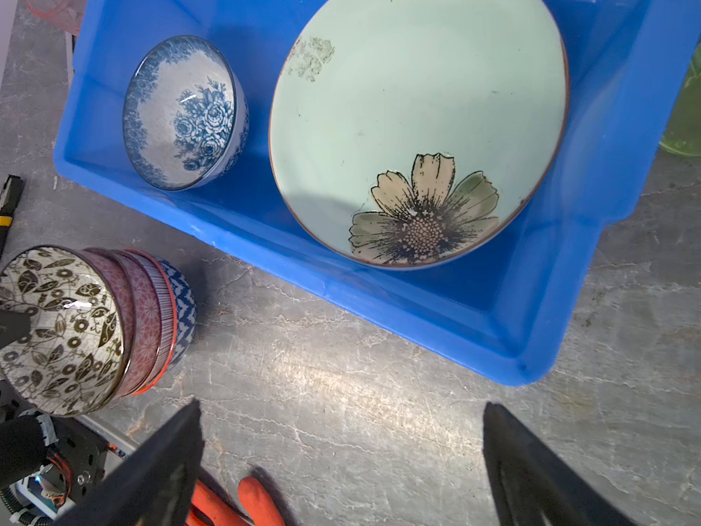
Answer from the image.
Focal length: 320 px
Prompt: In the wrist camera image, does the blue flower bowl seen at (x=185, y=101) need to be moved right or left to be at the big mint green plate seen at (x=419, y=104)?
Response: right

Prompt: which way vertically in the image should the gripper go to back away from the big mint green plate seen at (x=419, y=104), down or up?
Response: down

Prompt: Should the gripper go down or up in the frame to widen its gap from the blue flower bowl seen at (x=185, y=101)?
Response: down

